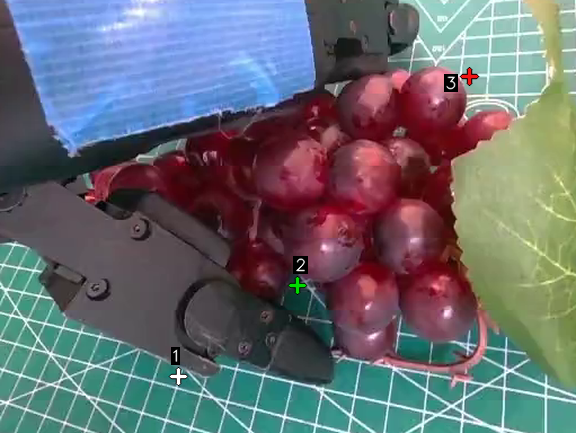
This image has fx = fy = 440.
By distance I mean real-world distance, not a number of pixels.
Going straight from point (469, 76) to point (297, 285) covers 10 centimeters.
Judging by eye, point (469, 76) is 16 centimeters from the camera.
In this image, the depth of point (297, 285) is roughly 15 centimeters.
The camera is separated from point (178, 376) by 15 centimeters.
